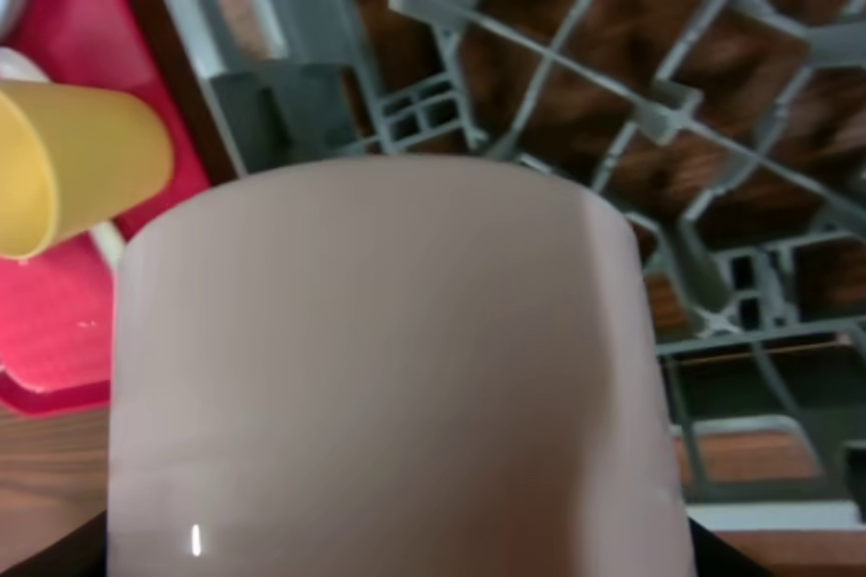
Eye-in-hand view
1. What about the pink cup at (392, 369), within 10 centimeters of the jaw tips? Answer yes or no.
yes
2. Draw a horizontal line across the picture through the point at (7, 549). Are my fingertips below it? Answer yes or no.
no
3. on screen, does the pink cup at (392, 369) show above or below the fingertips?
above
